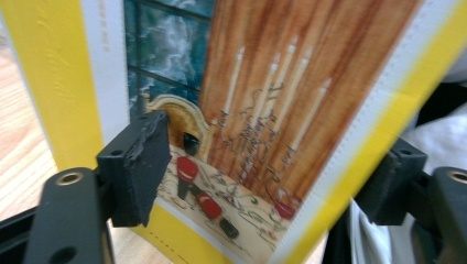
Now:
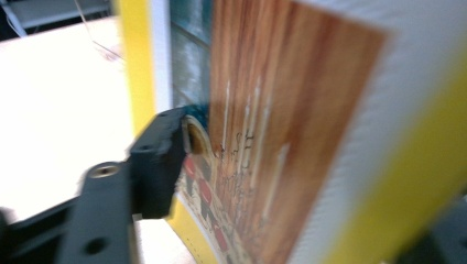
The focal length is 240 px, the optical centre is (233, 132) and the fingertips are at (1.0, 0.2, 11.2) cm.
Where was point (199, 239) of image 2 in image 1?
[173, 226]
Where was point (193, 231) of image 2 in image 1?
[164, 222]
